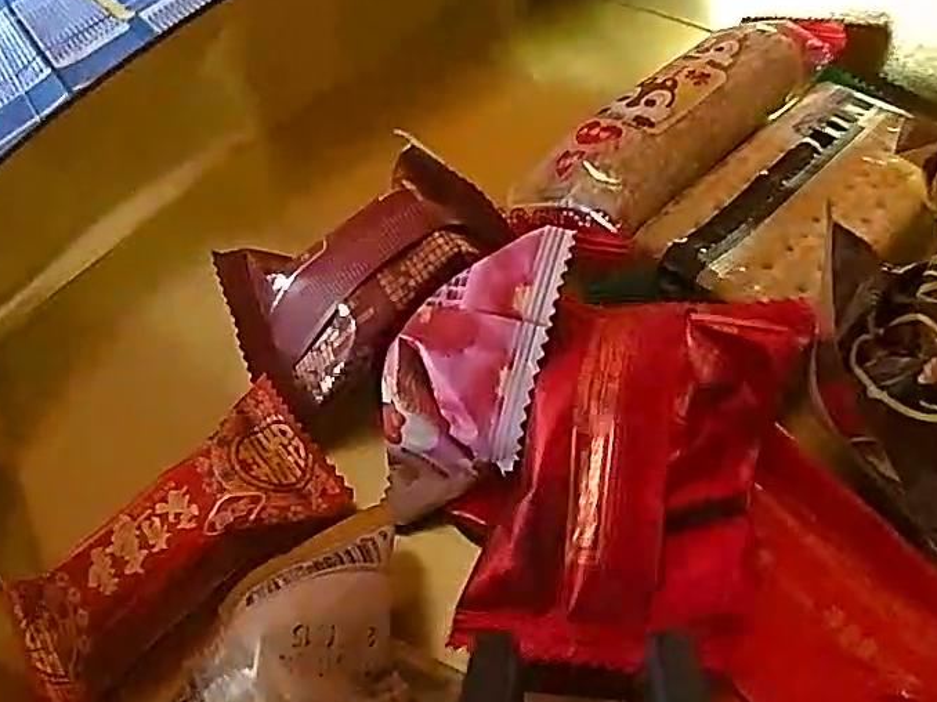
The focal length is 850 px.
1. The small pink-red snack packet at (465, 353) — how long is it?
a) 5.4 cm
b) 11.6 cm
a
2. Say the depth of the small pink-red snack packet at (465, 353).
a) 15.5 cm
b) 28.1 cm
a
